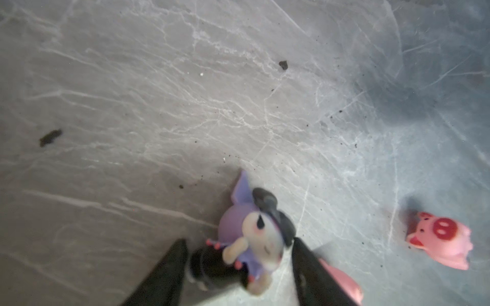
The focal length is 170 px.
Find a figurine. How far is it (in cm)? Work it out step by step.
Position in the image: (256, 230)
Opposite edges: (218, 227), (279, 263)
Size in pixels = sqrt((279 - 218)^2 + (263 - 227)^2) = 71 px
Real size: about 3.5 cm
Depth = focal length * real size / size in pixels = 170 * 3.5 / 71 = 8.4 cm
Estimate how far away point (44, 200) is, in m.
0.083
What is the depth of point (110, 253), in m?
0.089
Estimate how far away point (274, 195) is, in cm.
11.9
